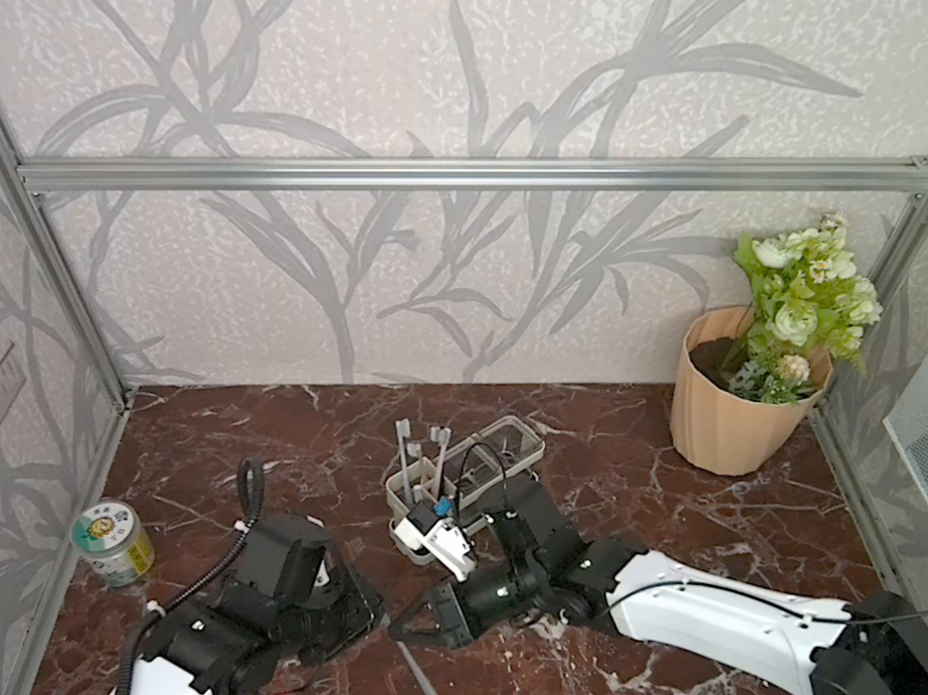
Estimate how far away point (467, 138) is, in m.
0.953
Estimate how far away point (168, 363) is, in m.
1.230
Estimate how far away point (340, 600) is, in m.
0.698
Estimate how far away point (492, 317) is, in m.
1.174
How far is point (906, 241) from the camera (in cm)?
102.5
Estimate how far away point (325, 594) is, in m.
0.690
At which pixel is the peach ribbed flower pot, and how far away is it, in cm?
(721, 429), 102.9 cm
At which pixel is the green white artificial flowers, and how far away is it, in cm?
(811, 304), 93.3 cm
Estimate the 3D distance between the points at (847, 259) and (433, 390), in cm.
62.5
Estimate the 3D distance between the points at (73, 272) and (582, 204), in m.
0.733
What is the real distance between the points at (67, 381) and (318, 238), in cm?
45.2
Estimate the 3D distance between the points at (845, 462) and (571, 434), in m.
0.448
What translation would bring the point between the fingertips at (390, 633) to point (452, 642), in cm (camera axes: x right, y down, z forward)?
6.5, -0.8, -7.1
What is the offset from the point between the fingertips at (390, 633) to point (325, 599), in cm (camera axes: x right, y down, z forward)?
-5.3, -5.5, -10.0
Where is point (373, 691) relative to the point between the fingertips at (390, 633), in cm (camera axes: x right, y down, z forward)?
-2.9, 10.2, 12.6
